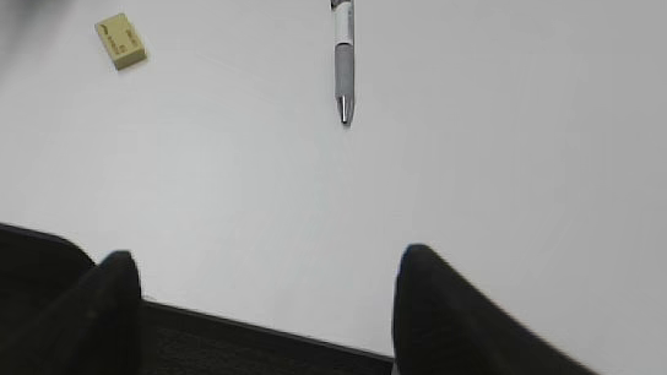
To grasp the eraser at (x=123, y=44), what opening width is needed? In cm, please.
2.1 cm
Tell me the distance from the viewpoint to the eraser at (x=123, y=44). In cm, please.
38.4 cm
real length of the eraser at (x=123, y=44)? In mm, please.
33 mm
